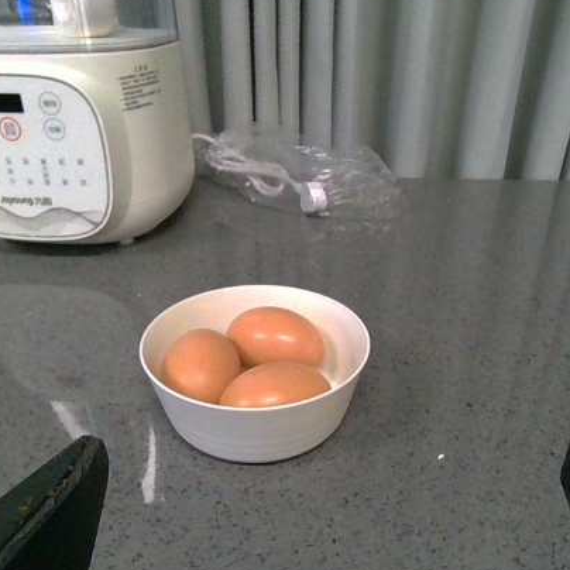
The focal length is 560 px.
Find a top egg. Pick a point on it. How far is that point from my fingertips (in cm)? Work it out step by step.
Where the fingertips would meet: at (323, 452), depth ≈ 10.0 cm
Top egg: at (267, 333), depth ≈ 31.0 cm
Forward = object depth − fingertip depth = 31.0 − 10.0 = 21.0 cm
Right of the fingertips ≈ -1.4 cm
Down from the fingertips ≈ -1.8 cm
Distance = √(forward² + right² + down²) = √(21.0² + (-1.4)² + (-1.8)²) = 21.1 cm
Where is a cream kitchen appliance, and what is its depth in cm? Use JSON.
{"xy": [57, 96], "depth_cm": 41.8}
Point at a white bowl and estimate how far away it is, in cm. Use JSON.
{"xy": [280, 432], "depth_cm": 25.6}
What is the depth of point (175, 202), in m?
0.54
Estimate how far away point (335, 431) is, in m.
0.30
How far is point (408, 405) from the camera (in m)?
0.32
